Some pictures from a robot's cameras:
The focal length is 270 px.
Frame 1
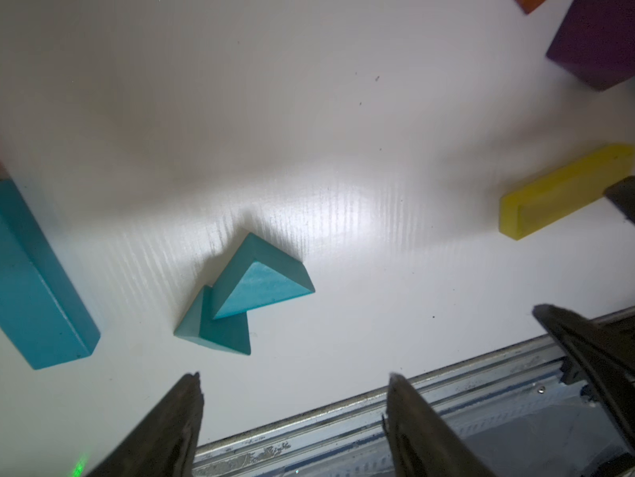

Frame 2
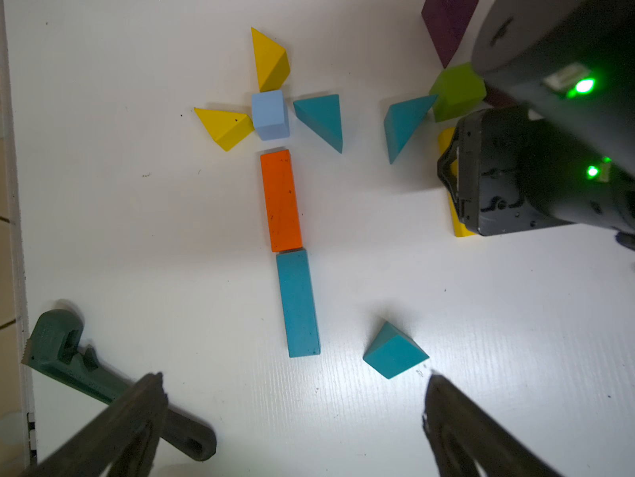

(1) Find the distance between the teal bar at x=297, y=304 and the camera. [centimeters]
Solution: About 24.4 cm
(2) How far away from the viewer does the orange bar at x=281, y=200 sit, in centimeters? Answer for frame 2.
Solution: About 25.0 cm
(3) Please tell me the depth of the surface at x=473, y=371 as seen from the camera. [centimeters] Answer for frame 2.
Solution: About 24.8 cm
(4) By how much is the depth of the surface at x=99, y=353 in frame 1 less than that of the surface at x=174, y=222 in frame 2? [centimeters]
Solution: 11.9 cm
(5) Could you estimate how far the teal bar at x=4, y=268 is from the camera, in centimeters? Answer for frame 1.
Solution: About 10.5 cm
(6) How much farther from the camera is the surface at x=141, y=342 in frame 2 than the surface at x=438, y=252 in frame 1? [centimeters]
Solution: 6.5 cm
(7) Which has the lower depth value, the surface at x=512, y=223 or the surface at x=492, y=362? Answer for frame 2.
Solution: The surface at x=512, y=223
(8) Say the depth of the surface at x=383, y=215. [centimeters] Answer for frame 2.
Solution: About 25.8 cm
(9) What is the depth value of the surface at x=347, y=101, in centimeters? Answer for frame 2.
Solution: About 26.4 cm
